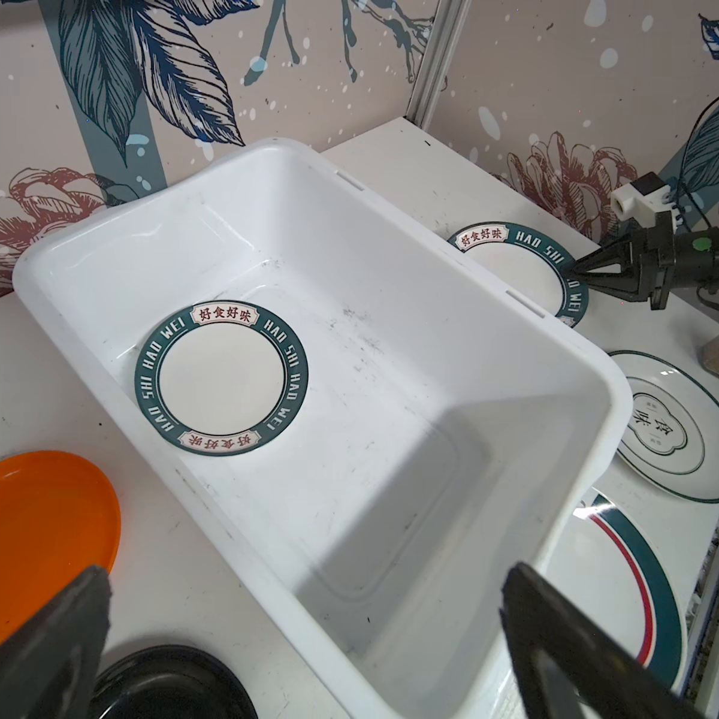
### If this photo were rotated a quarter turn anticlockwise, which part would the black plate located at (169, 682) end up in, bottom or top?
Bottom.

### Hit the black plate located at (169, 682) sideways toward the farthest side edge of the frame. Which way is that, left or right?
Right.

